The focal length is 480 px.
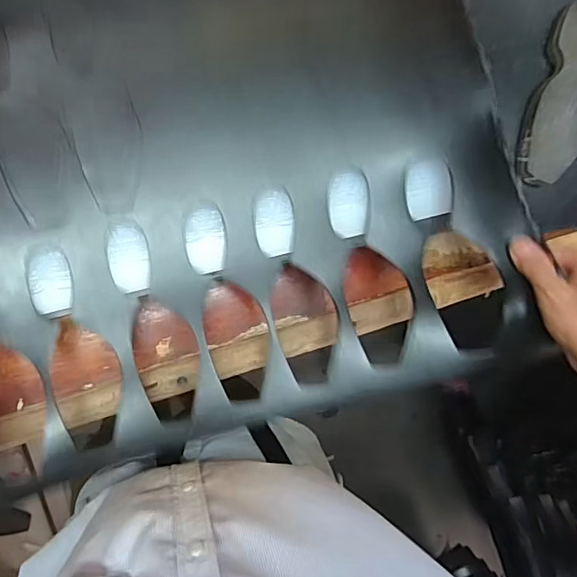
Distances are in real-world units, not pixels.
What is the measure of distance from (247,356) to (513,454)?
1.07 metres

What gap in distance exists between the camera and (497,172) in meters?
0.52

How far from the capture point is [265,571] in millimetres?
324

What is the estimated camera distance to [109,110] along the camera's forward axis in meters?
0.44

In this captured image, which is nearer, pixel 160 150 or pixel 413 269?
pixel 160 150

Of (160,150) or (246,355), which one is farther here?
(246,355)

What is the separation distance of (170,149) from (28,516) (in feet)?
3.69

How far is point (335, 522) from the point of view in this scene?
0.37 m

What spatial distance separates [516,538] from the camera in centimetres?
147.8

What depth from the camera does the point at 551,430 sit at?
1.19 metres

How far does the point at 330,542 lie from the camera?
0.35m

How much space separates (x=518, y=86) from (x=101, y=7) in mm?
468

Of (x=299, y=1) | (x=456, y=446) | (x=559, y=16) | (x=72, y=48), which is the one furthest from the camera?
(x=456, y=446)

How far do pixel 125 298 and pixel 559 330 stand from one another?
391 millimetres

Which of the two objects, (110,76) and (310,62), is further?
(310,62)

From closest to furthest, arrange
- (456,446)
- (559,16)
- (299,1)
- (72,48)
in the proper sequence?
(72,48)
(299,1)
(559,16)
(456,446)

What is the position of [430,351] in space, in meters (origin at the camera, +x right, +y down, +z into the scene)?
(0.128, 0.061, 0.496)

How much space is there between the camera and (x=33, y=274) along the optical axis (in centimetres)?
43.0

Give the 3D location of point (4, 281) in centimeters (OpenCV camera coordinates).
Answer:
(-27.2, -0.6, 41.8)

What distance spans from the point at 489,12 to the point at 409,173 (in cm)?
24.0

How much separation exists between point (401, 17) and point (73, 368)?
492mm

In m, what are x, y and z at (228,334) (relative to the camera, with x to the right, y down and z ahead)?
(-0.072, 0.052, 0.531)

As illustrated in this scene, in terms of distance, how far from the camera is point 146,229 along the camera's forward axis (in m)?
0.46
